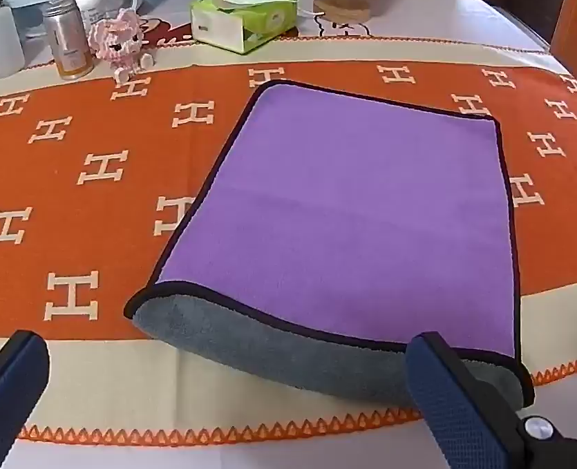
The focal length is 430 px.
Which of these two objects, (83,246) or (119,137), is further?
(119,137)

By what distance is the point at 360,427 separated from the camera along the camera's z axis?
26.0 centimetres

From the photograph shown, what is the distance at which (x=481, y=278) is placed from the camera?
0.332 m

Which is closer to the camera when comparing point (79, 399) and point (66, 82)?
point (79, 399)

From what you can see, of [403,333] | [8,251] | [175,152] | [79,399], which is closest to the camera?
[79,399]

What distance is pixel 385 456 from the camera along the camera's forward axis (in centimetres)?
24.8

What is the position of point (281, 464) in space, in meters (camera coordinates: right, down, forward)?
(0.000, 0.145, 0.242)

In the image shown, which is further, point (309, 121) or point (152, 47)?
point (152, 47)

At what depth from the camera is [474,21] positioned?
690mm

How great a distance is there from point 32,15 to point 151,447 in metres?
0.714

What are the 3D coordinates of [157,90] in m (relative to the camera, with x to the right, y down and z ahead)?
(-0.158, -0.178, 0.485)

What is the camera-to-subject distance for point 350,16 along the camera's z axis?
0.629 metres

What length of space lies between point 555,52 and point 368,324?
2.396 m

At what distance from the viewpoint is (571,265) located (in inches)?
13.69

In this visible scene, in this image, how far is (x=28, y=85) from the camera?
49.7cm

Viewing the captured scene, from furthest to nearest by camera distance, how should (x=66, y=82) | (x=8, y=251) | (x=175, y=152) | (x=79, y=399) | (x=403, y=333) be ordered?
(x=66, y=82)
(x=175, y=152)
(x=8, y=251)
(x=403, y=333)
(x=79, y=399)

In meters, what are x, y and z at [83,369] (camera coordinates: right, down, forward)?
(-0.143, 0.099, 0.268)

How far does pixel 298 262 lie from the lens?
33.4cm

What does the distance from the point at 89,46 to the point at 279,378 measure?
45.1cm

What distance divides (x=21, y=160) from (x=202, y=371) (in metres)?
0.319

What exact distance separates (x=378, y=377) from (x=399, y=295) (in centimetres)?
7.4

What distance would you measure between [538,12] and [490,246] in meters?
3.183

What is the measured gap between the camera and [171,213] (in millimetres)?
363
